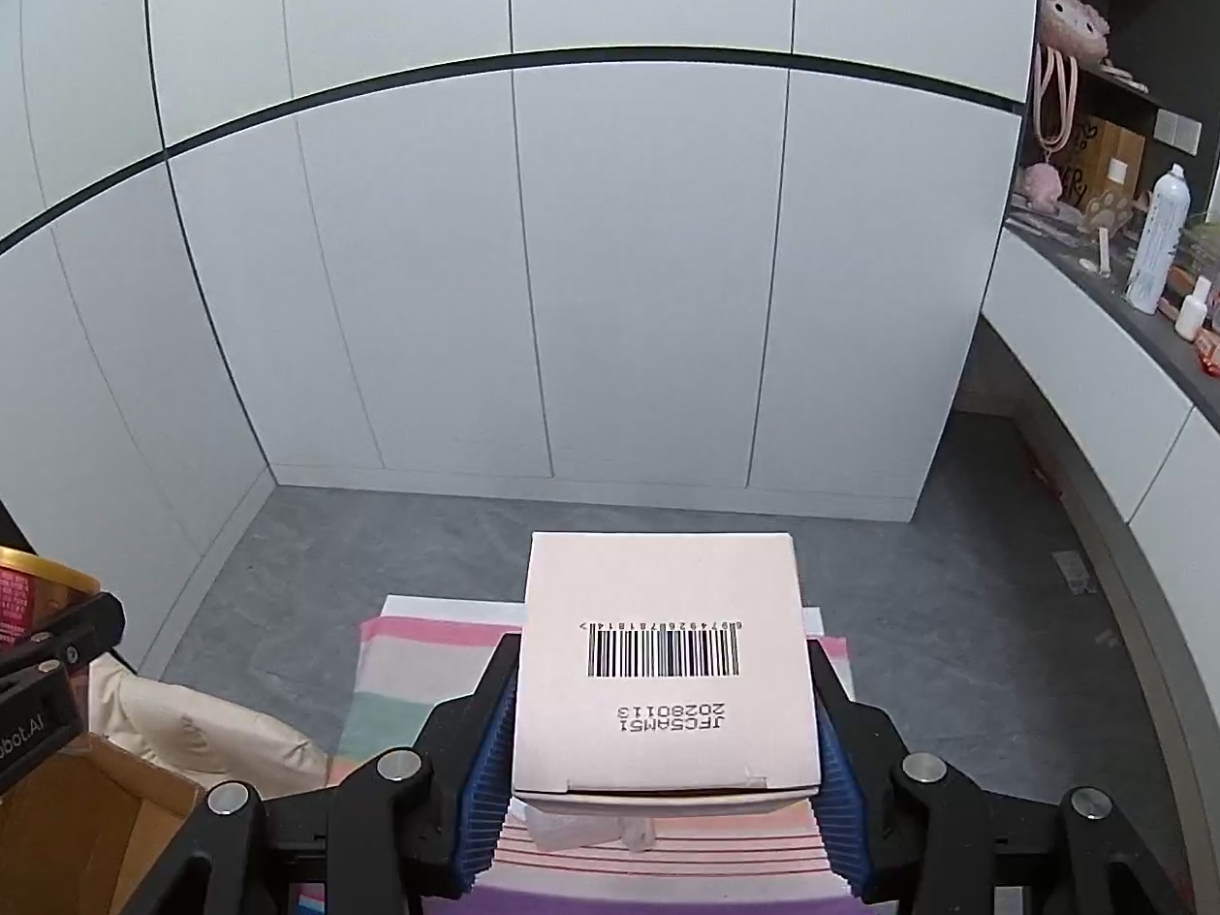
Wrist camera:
Between the striped cloth at (735,912) and the cardboard box at (1100,142), the more distant from the lens is the cardboard box.
To fit around the white box at (664,684), the fingers should spread 4.8 cm.
The scene depth at the white box at (664,684) is 9.4 cm.
